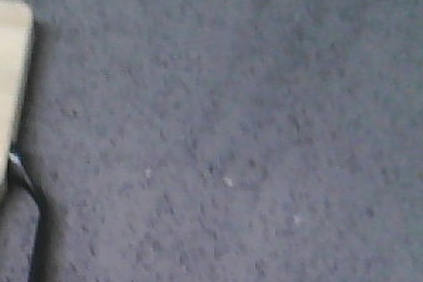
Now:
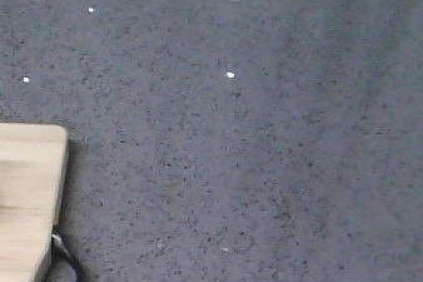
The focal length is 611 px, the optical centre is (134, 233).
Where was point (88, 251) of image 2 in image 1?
[55, 176]
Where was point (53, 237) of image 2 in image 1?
[9, 159]
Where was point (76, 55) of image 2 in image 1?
out of view
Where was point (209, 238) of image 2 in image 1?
[211, 167]
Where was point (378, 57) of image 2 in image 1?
out of view
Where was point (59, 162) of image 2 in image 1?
[20, 53]
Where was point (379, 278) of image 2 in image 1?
[415, 230]
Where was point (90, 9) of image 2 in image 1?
out of view
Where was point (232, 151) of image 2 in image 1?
[244, 49]
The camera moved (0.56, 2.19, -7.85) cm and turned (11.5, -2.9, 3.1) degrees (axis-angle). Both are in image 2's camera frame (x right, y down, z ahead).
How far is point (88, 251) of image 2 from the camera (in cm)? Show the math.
In image 1: (55, 176)
Lens distortion: small
With the camera's turn undone = (55, 176) rotated by (-11.5, 2.9, -3.1) degrees = (87, 303)
Parallax in y = 303 - 251 = 52 px
Pixels from centre = 303 - 233 = 70 px
Depth = (focal length × move down - pixels from centre × move ahead) / parallax = (611 × 2.19 - 70 × (-7.85)) / 52 = (1338.09 - (-549.5)) / 52 = 1887.59 / 52 = 36.3 cm
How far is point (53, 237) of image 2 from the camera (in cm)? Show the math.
In image 1: (9, 159)
Lens distortion: small
With the camera's turn undone = (9, 159) rotated by (-11.5, 2.9, -3.1) degrees = (41, 288)
Parallax in y = 288 - 237 = 51 px
Pixels from centre = 288 - 233 = 55 px
Depth = (focal length × move down - pixels from centre × move ahead) / parallax = (611 × 2.19 - 55 × (-7.85)) / 51 = (1338.09 - (-431.75)) / 51 = 1769.84 / 51 = 34.7 cm
